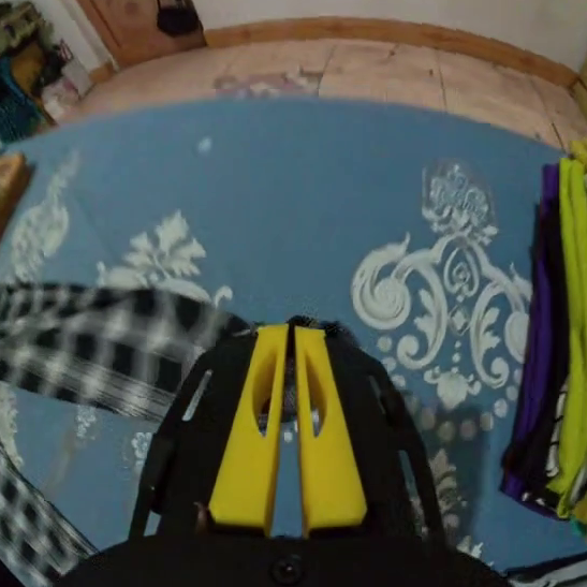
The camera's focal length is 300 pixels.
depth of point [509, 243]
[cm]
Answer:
41.5
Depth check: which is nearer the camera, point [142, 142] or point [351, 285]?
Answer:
point [351, 285]
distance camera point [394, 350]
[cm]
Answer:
38.6
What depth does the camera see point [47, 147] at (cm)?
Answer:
80.3
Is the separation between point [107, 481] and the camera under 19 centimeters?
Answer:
No.
